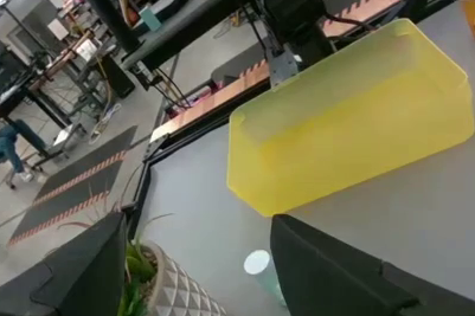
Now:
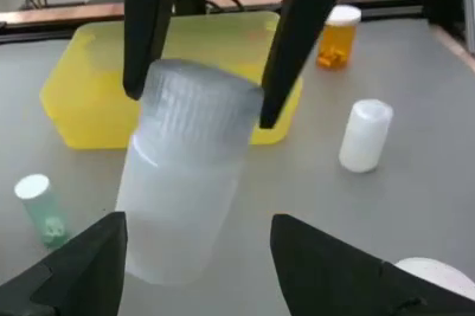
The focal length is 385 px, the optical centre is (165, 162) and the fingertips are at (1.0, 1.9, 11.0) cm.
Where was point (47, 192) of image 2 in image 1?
[270, 263]
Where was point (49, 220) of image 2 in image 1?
[277, 286]
